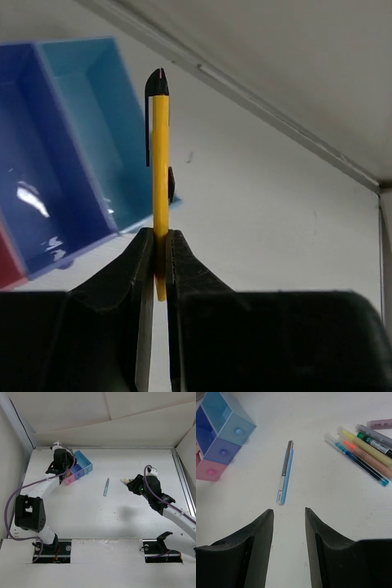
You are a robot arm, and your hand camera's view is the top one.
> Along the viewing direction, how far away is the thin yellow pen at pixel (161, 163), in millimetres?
118 millimetres
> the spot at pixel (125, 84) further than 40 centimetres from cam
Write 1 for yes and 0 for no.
0
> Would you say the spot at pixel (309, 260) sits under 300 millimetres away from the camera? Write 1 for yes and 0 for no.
0
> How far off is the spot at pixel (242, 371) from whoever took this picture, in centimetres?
3.0 centimetres
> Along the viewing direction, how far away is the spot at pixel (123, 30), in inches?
15.1 inches
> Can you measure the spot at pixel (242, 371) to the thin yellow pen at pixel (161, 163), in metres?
0.094 metres
